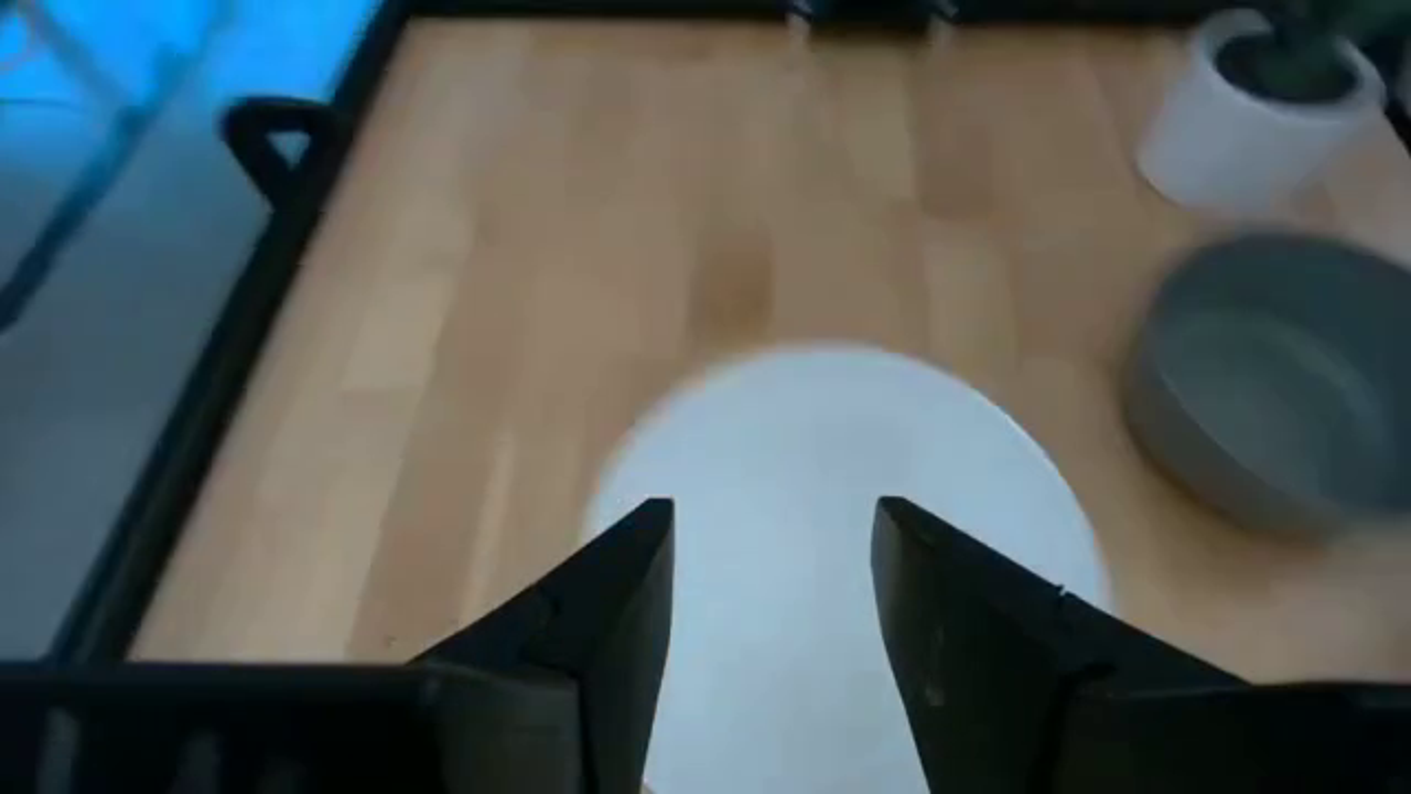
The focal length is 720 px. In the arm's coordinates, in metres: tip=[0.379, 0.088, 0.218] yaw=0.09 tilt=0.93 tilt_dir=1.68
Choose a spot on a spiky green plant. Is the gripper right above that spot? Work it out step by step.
Spiky green plant: at (1317, 34)
Going straight down, the gripper lands at: (754, 741)
Offset right in the image ≈ 0.294 m
Offset up in the image ≈ 0.310 m
Image right, in the arm's axes = (cos(yaw), sin(yaw)) = (cos(0.09), sin(0.09)) = (0.996, 0.090)
Image up, in the arm's axes = (-sin(yaw), cos(yaw)) = (-0.090, 0.996)
Move = offset right × image right + offset up × image up = 0.294 × (0.996, 0.090) + 0.310 × (-0.090, 0.996) = (0.265, 0.335) m
Target = tip + move = (0.379, 0.088) + (0.265, 0.335) = (0.644, 0.423) m
Length of the move = √(0.265² + 0.335²) = 0.427 m
Lined up (within 0.02 m)? 0.427 ≥ 0.02, so no
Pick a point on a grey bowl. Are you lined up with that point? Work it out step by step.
Grey bowl: at (1290, 398)
Going straight down, the gripper lands at: (754, 741)
Offset right in the image ≈ 0.287 m
Offset up in the image ≈ 0.161 m
Image right, in the arm's axes = (cos(yaw), sin(yaw)) = (cos(0.09), sin(0.09)) = (0.996, 0.090)
Image up, in the arm's axes = (-sin(yaw), cos(yaw)) = (-0.090, 0.996)
Move = offset right × image right + offset up × image up = 0.287 × (0.996, 0.090) + 0.161 × (-0.090, 0.996) = (0.271, 0.186) m
Target = tip + move = (0.379, 0.088) + (0.271, 0.186) = (0.650, 0.274) m
Length of the move = √(0.271² + 0.186²) = 0.329 m
Lined up (within 0.02 m)? 0.329 ≥ 0.02, so no
